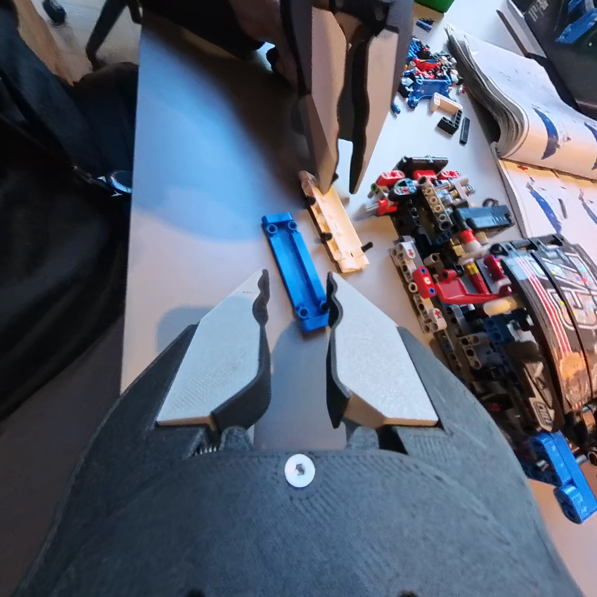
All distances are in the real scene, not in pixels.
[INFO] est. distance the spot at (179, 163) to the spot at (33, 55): 10.7 cm
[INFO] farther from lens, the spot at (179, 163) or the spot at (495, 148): the spot at (495, 148)
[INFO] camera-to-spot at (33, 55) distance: 16.6 cm
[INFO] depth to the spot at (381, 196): 20.6 cm
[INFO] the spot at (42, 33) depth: 65.8 cm
